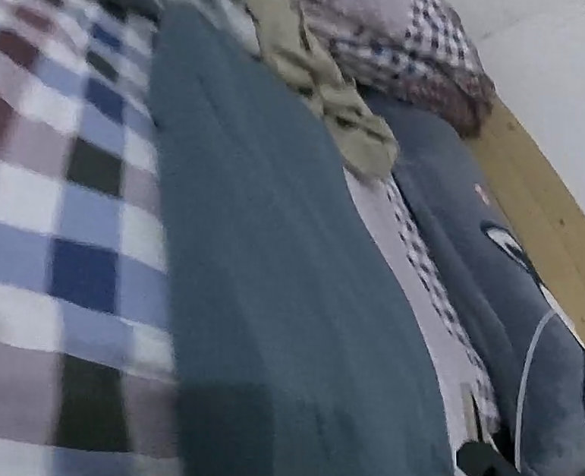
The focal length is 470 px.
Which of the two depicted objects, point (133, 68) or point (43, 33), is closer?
point (43, 33)

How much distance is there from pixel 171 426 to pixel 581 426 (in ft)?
2.320

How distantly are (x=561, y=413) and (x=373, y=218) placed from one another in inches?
16.17

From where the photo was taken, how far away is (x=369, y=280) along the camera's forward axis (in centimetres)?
32.6

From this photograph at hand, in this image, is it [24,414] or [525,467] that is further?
[525,467]

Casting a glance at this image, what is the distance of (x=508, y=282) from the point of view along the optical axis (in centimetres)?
76.7

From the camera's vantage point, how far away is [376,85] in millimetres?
1092

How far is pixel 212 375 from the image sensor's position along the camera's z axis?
0.497 ft

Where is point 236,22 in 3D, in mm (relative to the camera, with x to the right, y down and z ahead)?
(-51, -213, 418)

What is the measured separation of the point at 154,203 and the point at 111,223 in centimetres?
2.9

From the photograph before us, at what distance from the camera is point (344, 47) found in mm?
956

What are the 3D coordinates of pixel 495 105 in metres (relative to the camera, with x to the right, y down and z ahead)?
(0.607, -0.439, 1.308)

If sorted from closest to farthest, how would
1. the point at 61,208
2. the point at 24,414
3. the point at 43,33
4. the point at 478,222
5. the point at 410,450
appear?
the point at 24,414
the point at 61,208
the point at 43,33
the point at 410,450
the point at 478,222

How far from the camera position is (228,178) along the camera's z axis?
0.712 ft

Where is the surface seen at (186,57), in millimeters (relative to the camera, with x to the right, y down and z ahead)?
(-60, -110, 257)

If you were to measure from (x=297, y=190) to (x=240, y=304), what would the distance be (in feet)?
0.410

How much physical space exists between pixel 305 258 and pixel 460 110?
1098 millimetres

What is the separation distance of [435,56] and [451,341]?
719mm

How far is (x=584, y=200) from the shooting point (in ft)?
3.563

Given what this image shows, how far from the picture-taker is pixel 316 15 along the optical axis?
2.878ft

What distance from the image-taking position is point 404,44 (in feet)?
3.201

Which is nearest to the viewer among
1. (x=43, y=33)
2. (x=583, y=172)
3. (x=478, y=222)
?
(x=43, y=33)

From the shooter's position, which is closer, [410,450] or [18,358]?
[18,358]
